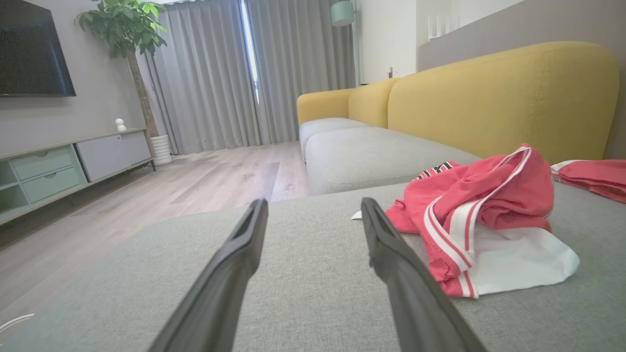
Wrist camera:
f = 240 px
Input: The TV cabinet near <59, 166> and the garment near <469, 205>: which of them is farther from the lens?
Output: the TV cabinet
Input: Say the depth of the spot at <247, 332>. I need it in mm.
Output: roughly 220 millimeters
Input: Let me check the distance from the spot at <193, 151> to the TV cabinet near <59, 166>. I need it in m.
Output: roughly 2.20 meters
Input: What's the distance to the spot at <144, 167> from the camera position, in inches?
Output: roughly 118 inches
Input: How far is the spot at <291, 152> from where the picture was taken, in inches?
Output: roughly 116 inches
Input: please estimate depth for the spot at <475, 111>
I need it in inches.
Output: roughly 34 inches
